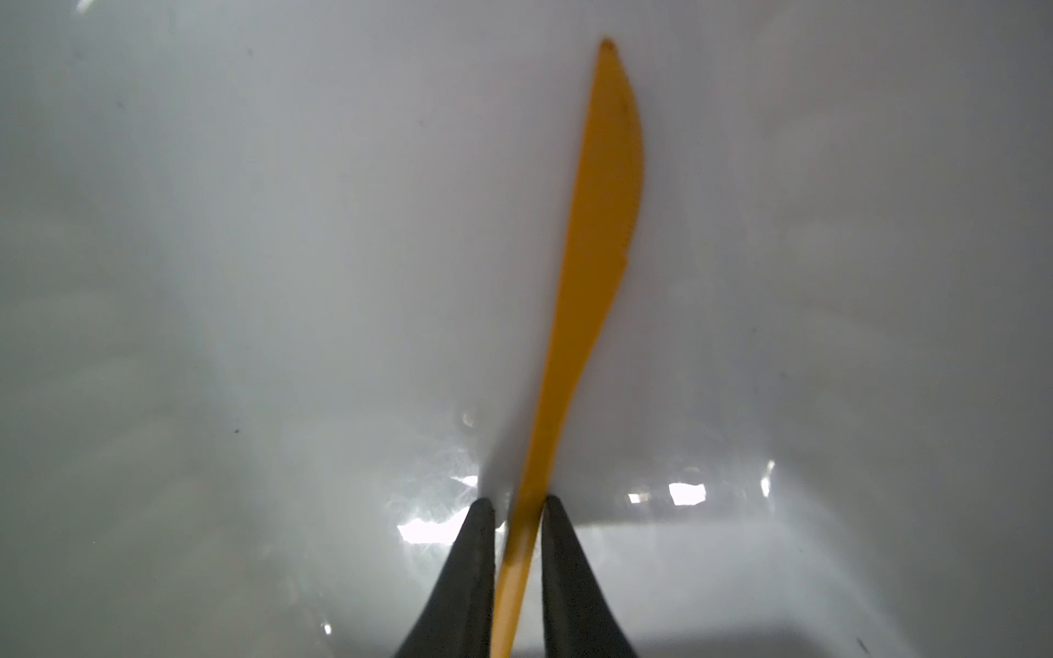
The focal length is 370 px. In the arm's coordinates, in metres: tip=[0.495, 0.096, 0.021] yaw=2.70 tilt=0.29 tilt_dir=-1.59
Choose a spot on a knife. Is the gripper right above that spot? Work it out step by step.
Knife: at (604, 228)
Going straight down, the gripper lands at: (513, 524)
Error right in the image ≈ 0.019 m
Error up in the image ≈ 0.070 m
Image right, in the arm's axes = (cos(yaw), sin(yaw)) = (cos(2.70), sin(2.70)) = (-0.904, 0.427)
Image up, in the arm's axes = (-sin(yaw), cos(yaw)) = (-0.427, -0.904)
Move = error right × image right + error up × image up = 0.019 × (-0.904, 0.427) + 0.070 × (-0.427, -0.904) = (-0.047, -0.055) m
New position = tip + move = (0.495, 0.096) + (-0.047, -0.055) = (0.448, 0.041) m
Distance to move = √((-0.047)² + (-0.055)²) = 0.072 m
Lined up (within 0.02 m)? 0.072 ≥ 0.02, so no
